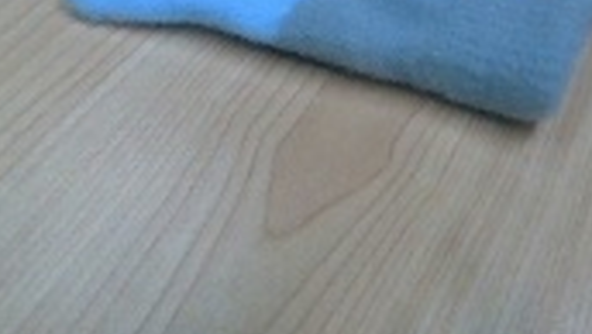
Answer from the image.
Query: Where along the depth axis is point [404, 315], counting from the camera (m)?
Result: I'd estimate 0.142m.
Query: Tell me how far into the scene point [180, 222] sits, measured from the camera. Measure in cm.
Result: Maybe 14.8cm.
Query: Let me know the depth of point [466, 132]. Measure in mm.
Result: The camera is 175mm from point [466, 132].
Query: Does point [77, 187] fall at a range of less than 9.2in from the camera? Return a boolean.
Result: True
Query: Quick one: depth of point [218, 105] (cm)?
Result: 17.1cm.
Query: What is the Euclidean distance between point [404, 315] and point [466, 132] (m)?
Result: Around 0.052m.
